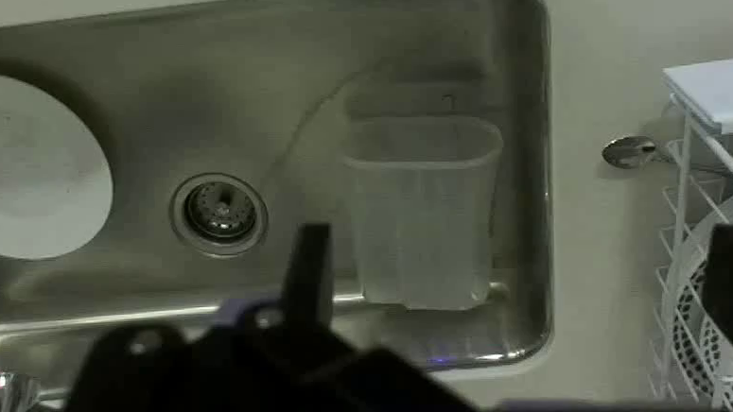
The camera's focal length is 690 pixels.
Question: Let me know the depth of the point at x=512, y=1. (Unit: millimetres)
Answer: 600mm

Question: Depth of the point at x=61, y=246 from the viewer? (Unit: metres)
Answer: 0.841m

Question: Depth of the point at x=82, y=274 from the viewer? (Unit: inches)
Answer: 35.7in

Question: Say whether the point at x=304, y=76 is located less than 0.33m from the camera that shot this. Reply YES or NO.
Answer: NO

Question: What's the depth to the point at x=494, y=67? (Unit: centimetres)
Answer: 69.6cm

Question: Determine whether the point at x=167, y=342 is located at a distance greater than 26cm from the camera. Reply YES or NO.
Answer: NO

